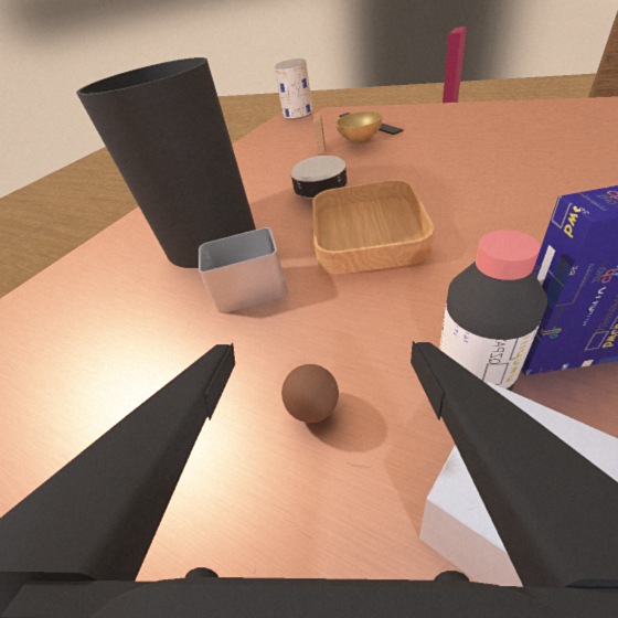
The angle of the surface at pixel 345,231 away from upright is 90°.
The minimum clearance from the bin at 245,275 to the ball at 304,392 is 5 inches.
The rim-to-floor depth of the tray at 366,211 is 1 inch.
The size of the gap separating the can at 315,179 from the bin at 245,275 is 6 inches.
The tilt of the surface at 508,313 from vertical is 32°.
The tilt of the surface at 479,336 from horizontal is 89°.
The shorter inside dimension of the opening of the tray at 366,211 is 5 inches.
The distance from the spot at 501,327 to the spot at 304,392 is 5 inches.
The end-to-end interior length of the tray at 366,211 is 6 inches.
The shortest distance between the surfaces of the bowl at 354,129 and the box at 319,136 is 1 inch.
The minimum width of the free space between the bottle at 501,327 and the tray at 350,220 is 5 inches.
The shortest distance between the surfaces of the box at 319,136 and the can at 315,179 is 4 inches.
